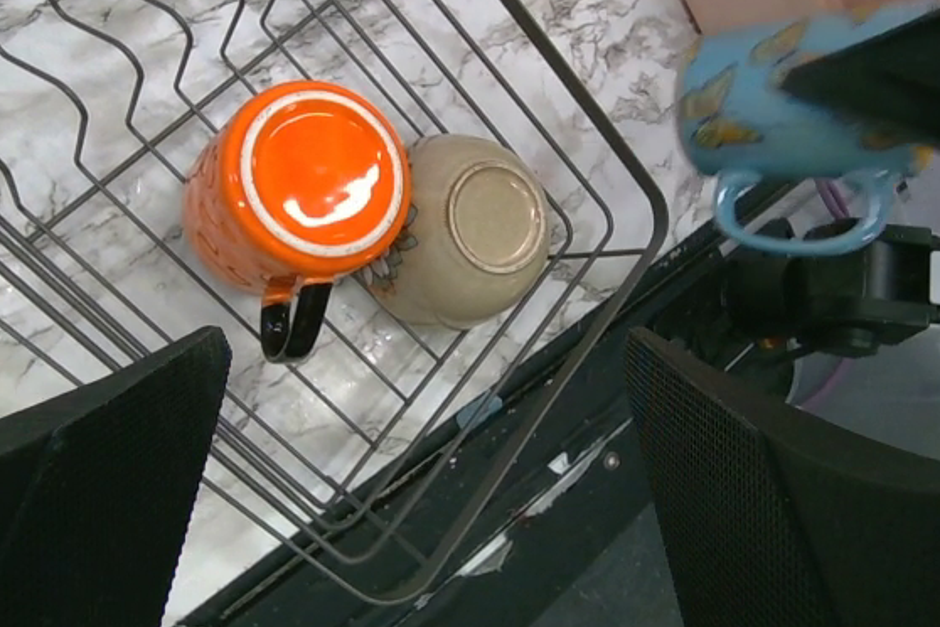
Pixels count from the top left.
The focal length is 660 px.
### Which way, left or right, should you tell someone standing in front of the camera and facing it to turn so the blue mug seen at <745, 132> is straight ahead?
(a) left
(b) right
(a) left

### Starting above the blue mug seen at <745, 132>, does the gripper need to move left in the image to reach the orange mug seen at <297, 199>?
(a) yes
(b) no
(a) yes

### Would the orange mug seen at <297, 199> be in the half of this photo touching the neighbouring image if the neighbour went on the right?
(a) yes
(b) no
(b) no

